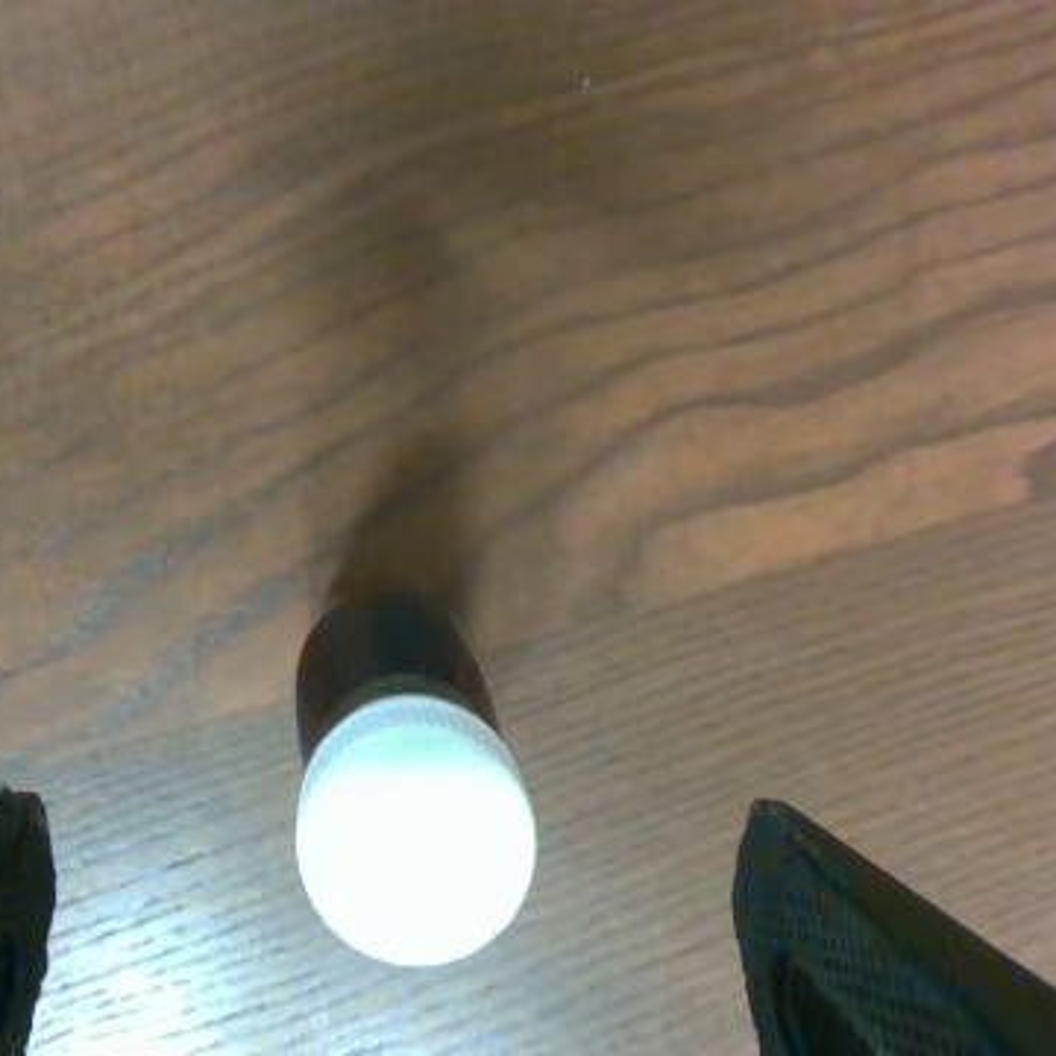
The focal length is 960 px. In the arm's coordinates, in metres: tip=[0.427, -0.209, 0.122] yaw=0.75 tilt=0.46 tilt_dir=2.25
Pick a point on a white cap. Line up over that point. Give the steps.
White cap: pixel (418, 840)
Spot straight below the gripper: (385, 806)
Gap right in the picture ≈ 0.004 m
Gap up in the picture ≈ -0.005 m
Picture right, in the arm's axes = (cos(yaw), sin(yaw)) = (cos(0.75), sin(0.75)) = (0.732, 0.682)
Picture up, in the arm's axes = (-sin(yaw), cos(yaw)) = (-0.682, 0.732)
Move = gap right × picture right + gap up × picture up = 0.004 × (0.732, 0.682) + (-0.005) × (-0.682, 0.732) = (0.006, -0.001) m
Goal = tip + move = (0.427, -0.209) + (0.006, -0.001) = (0.433, -0.210) m
Length of the move = √(0.006² + (-0.001)²) = 0.006 m
Already lined up (within 0.02 m)? 0.006 < 0.02, so yes
